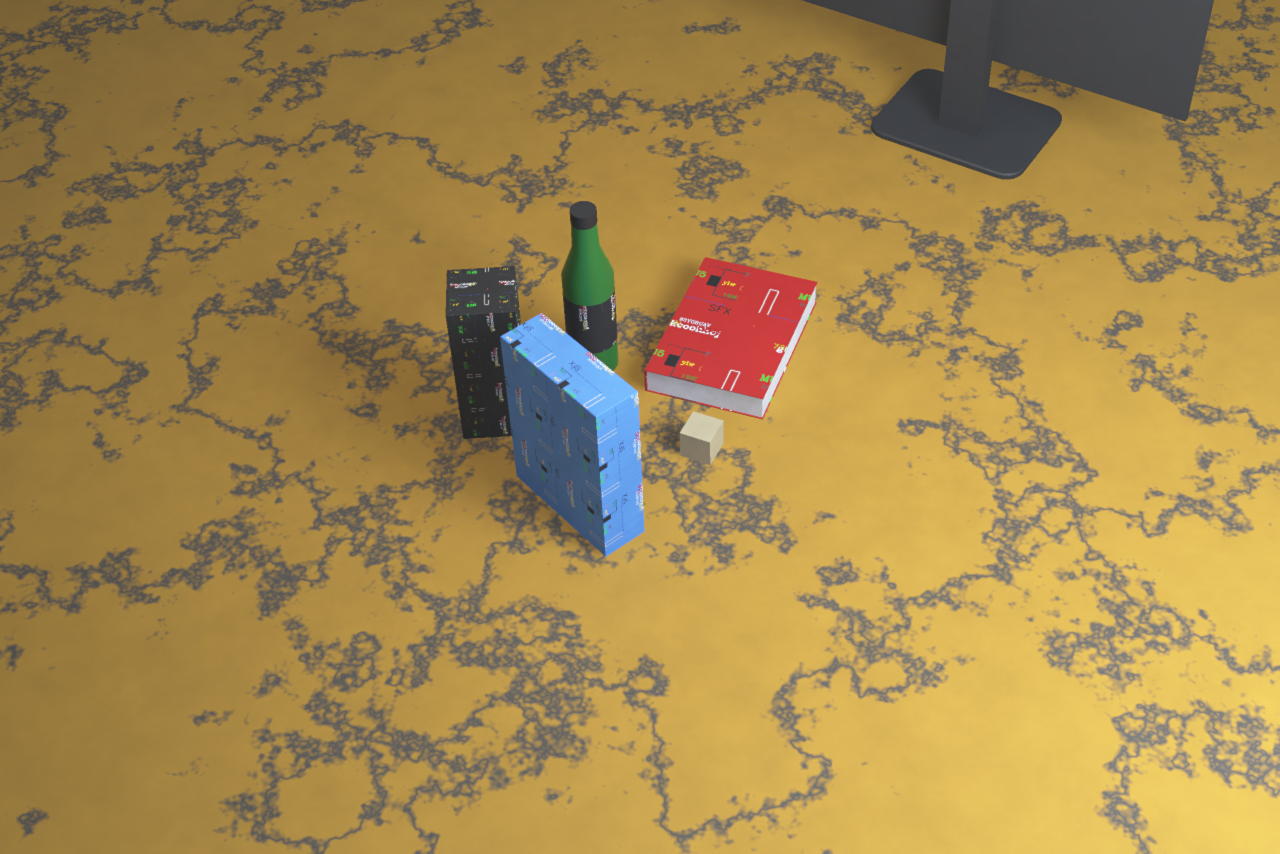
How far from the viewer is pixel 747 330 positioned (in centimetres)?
217.3

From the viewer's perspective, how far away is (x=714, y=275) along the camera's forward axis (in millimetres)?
2243

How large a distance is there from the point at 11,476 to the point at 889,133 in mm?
1200

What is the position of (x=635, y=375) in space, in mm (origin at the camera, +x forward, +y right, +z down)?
(2174, -5, -61)

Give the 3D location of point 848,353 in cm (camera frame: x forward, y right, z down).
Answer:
(218.9, 24.8, -8.7)

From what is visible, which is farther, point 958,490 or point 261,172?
point 261,172

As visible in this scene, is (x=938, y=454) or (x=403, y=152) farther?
(x=403, y=152)

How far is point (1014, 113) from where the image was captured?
2.489m

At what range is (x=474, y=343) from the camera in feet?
6.573

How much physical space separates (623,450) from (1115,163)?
913mm

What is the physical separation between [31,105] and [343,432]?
83.2 centimetres

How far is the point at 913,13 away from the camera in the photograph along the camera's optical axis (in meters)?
2.416

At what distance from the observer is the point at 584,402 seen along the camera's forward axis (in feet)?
6.039

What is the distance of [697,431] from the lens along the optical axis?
205.6 cm

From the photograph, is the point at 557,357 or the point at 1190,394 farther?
the point at 1190,394

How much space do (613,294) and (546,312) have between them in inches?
6.79

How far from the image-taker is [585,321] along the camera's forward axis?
210.8cm
